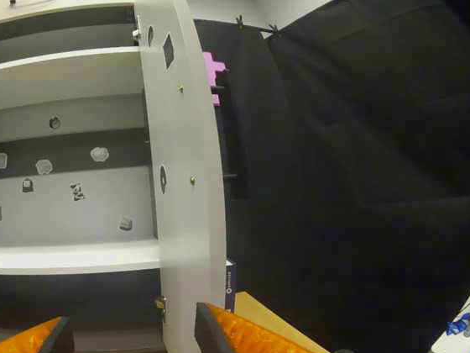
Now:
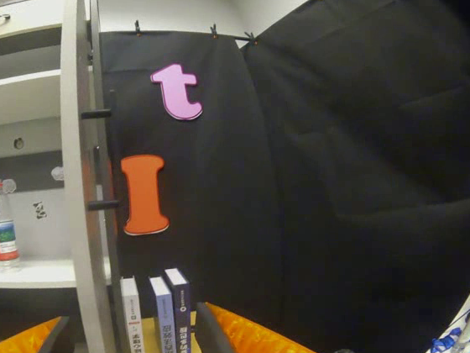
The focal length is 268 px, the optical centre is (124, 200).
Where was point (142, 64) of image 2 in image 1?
hidden
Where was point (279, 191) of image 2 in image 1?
[301, 179]
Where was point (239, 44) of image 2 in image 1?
[264, 36]
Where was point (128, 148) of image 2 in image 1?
hidden
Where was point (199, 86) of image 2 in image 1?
[227, 74]
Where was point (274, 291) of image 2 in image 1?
[295, 275]
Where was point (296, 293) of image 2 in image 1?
[316, 278]
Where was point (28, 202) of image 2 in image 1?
[65, 184]
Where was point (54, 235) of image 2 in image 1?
[93, 218]
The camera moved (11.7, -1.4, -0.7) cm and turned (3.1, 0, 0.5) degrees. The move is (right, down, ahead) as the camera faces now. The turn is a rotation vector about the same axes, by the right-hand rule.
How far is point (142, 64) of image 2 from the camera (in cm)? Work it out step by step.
Match in image 1: hidden, so can't triangulate
Depth: about 99.7 cm
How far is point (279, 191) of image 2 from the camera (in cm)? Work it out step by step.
Match in image 1: (301, 179)
Lens distortion: too large to triangulate
Depth: about 96.5 cm
